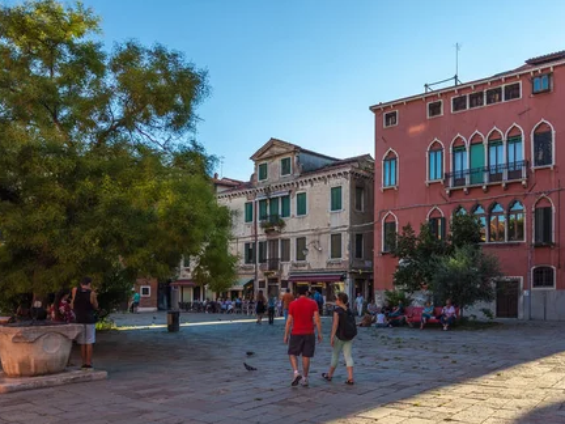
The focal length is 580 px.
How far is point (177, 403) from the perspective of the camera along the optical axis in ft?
23.6

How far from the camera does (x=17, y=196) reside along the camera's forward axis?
11.6 m

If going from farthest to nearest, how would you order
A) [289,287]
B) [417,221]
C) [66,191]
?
1. [289,287]
2. [417,221]
3. [66,191]

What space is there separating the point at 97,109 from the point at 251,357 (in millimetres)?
6485

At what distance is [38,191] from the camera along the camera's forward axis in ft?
35.1

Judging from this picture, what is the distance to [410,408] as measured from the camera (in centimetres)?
693

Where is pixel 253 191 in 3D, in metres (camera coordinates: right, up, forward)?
(-2.14, 1.46, 42.11)

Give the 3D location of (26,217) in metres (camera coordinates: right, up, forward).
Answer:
(-4.71, -0.11, 10.53)

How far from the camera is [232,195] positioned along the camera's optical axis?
43.7 m

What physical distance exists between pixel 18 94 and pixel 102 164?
2.30 metres

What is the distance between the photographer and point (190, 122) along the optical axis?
46.0ft

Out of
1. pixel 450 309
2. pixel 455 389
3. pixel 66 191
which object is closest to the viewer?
pixel 455 389

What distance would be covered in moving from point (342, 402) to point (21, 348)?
188 inches

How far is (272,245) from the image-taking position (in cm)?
4058

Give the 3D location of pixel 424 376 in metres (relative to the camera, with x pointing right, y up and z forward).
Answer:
(2.34, -2.71, 9.61)

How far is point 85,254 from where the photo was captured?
1063 centimetres

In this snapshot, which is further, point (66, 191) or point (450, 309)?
point (450, 309)

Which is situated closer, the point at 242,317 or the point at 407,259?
the point at 407,259

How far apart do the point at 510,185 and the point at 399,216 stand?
6329 mm

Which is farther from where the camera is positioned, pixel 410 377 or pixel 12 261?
pixel 12 261

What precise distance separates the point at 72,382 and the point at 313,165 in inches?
1289

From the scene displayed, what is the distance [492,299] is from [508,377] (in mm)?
13113

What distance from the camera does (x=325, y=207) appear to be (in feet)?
122
